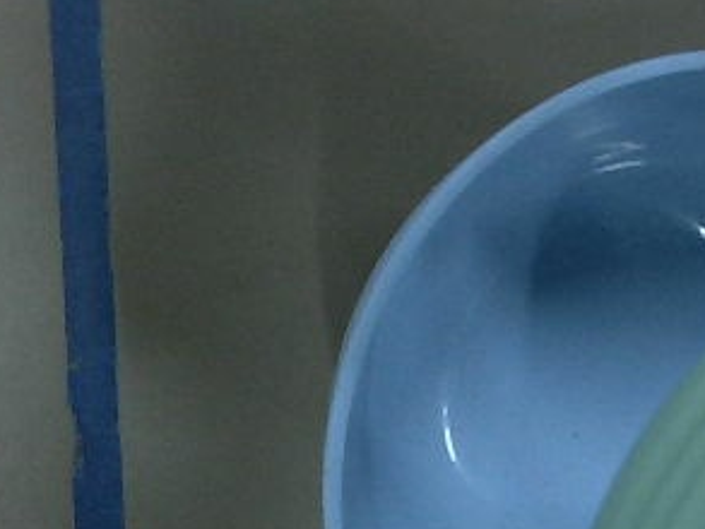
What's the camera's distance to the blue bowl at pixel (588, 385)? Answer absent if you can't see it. 10.2 in
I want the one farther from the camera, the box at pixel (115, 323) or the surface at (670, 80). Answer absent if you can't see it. absent
